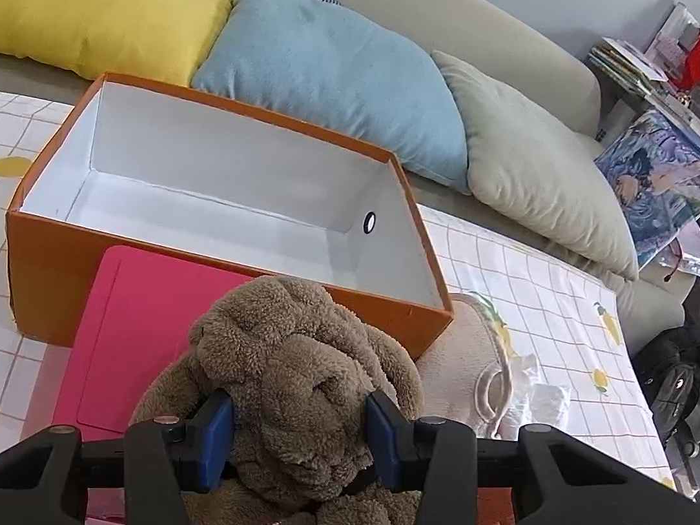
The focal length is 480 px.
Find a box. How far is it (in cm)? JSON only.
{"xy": [185, 174], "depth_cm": 46.2}
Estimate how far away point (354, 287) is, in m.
0.480
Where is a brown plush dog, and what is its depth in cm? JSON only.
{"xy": [296, 363], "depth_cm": 14.0}
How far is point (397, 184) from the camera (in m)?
0.441
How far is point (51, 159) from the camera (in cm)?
29.1
